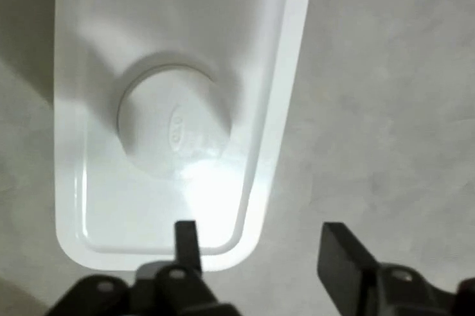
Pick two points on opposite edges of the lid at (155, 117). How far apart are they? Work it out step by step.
Actual span ≈ 10.9 cm
Edges: (54, 117), (286, 117)
Span in pixels = 286 − 54 = 232 px
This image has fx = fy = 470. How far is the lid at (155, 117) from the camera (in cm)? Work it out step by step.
Distance = focal length × actual span ÷ span in pixels = 470 × 10.9 ÷ 232 = 22.1 cm
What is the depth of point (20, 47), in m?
0.346
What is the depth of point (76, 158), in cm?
22.2
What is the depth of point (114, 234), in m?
0.241
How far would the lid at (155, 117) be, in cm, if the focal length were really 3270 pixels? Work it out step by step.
Distance = focal length × actual span ÷ span in pixels = 3270 × 10.9 ÷ 232 = 153.6 cm
